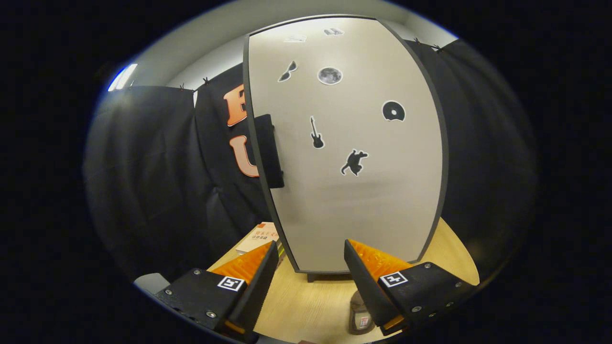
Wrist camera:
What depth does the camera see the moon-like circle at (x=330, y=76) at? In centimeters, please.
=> From where the picture was taken, the moon-like circle at (x=330, y=76) is about 21.4 centimeters away.
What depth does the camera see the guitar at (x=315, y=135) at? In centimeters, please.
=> From where the picture was taken, the guitar at (x=315, y=135) is about 25.4 centimeters away.
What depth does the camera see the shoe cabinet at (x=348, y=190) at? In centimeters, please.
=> From where the picture was taken, the shoe cabinet at (x=348, y=190) is about 27.2 centimeters away.
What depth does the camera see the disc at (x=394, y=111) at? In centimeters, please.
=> From where the picture was taken, the disc at (x=394, y=111) is about 21.4 centimeters away.
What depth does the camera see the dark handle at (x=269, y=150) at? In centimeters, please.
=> From where the picture was taken, the dark handle at (x=269, y=150) is about 26.1 centimeters away.
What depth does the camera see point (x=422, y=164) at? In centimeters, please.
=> From where the picture was taken, point (x=422, y=164) is about 23.1 centimeters away.
